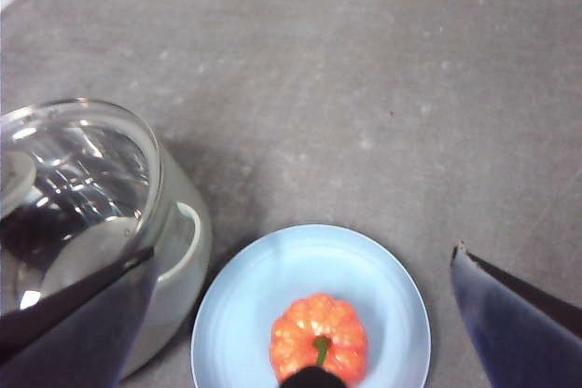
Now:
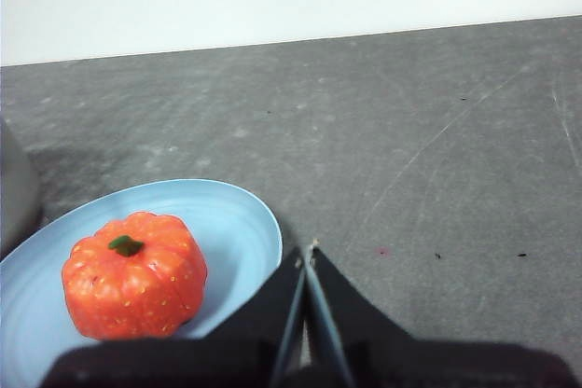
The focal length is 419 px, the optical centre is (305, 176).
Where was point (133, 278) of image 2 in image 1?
hidden
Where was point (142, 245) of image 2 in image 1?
[330, 342]
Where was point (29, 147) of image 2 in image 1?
[169, 133]
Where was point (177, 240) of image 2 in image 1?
[355, 337]
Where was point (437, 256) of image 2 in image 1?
hidden
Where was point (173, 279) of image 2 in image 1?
[354, 373]
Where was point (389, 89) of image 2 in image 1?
[521, 95]
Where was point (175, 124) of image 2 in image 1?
[300, 118]
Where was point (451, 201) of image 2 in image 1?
[577, 281]
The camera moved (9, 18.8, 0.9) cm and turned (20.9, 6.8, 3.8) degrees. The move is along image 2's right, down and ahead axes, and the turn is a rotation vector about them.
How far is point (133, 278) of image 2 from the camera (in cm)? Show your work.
Same point in image 1: hidden, so can't triangulate
Estimated depth: about 22.6 cm
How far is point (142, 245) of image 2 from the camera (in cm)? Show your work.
Same point in image 1: (330, 342)
Lens distortion: small
Without the rotation = (330, 342) rotated by (-20.9, -6.8, -3.8) degrees = (299, 558)
Parallax in y = 558 - 245 = 313 px
Pixels from centre = 558 - 176 = 382 px
Depth = (focal length * move down - pixels from centre * move ahead) / parallax = (419 * 18.8 - 382 * 0.9) / 313 = (7877.2 - 343.8) / 313 = 7533.4 / 313 = 24.1 cm
